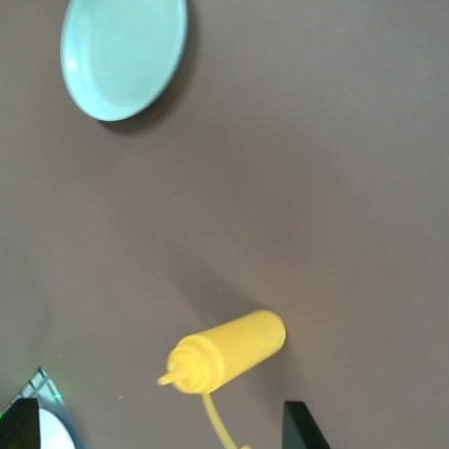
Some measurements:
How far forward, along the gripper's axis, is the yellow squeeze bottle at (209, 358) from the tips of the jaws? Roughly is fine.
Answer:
15 centimeters.
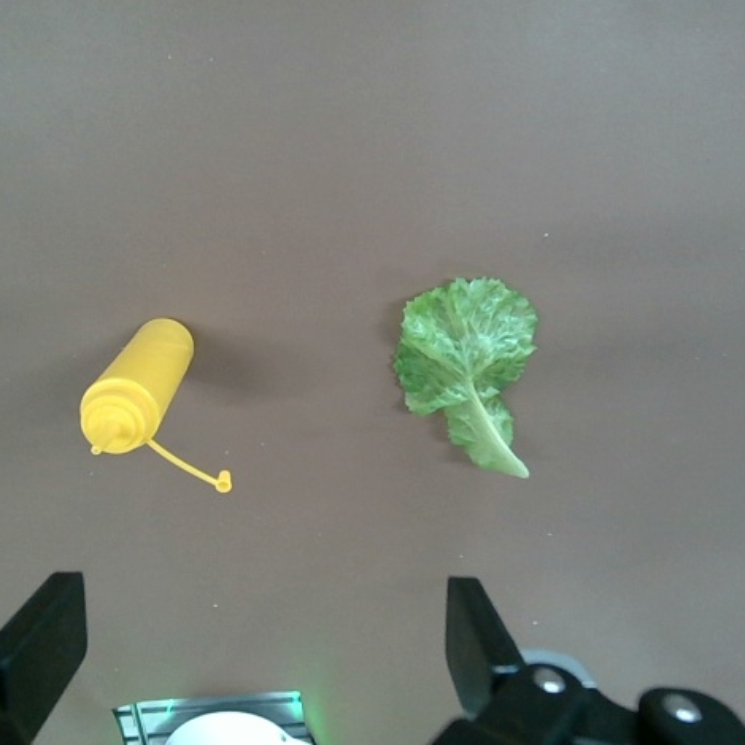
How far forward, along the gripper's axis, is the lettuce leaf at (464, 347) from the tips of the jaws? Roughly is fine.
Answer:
33 centimeters.
